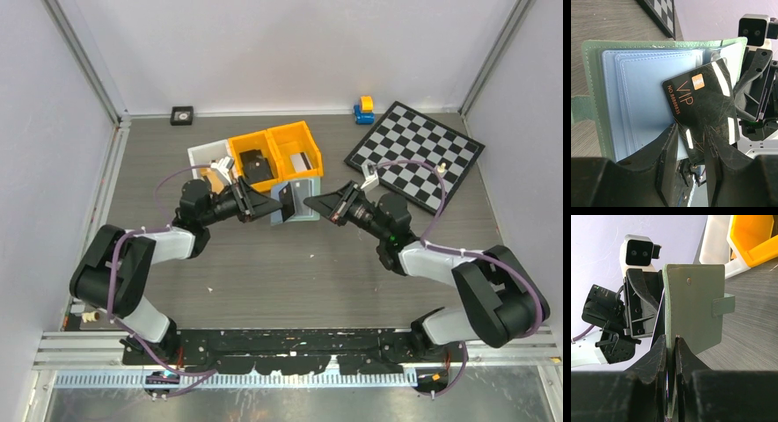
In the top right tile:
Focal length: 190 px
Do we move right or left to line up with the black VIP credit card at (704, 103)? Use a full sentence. In this image, the black VIP credit card at (704, 103) sits on the gripper's right.
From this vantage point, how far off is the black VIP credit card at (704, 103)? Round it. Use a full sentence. The black VIP credit card at (704, 103) sits 6 inches from the camera.
